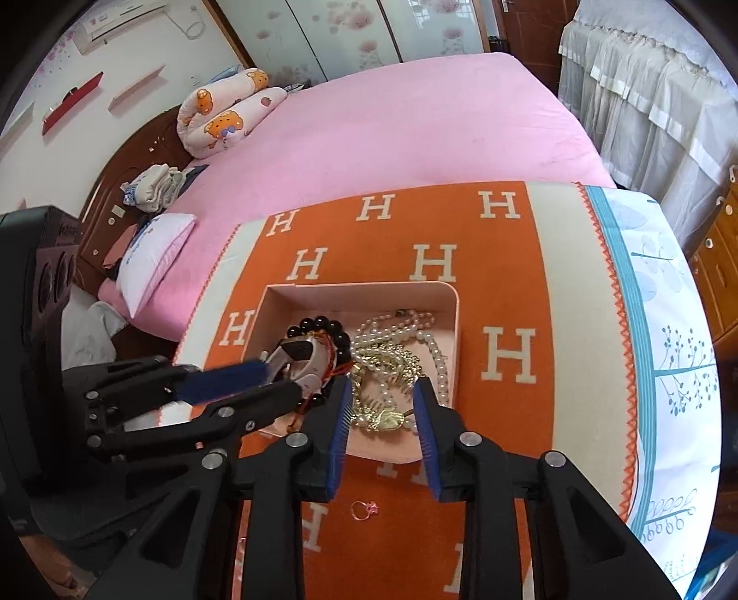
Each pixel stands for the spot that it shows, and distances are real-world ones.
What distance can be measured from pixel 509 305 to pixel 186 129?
7.942ft

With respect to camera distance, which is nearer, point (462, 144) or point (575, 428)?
point (575, 428)

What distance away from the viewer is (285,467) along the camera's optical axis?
0.219ft

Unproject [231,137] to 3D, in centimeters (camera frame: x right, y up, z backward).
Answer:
(-101.8, 122.4, -144.0)

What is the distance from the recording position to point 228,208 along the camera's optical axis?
0.926 meters

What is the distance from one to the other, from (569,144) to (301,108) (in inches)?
60.26

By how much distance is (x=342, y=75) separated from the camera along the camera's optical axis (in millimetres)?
2181

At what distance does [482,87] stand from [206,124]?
1.785 meters

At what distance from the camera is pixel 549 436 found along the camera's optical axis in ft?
0.657

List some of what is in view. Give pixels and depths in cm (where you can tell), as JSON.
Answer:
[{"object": "black bead bracelet", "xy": [318, 323]}, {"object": "pink bed", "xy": [392, 125], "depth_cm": 84.4}, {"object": "small pink ring", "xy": [365, 509]}, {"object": "pink jewelry box", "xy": [455, 296], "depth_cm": 23.7}, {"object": "watch", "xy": [300, 349], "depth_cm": 27.5}, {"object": "orange H-pattern cloth", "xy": [438, 263], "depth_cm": 31.9}]

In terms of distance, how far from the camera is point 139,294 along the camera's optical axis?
30.62 inches

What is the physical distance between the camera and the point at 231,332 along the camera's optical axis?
14.74 inches

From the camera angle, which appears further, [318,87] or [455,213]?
[318,87]

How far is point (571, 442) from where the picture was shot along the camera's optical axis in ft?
0.623

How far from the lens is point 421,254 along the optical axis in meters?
0.333

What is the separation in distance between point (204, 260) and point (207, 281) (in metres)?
0.451

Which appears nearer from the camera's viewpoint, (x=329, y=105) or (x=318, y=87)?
(x=329, y=105)

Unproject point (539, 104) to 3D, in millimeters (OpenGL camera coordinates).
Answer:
(588, 793, -704)
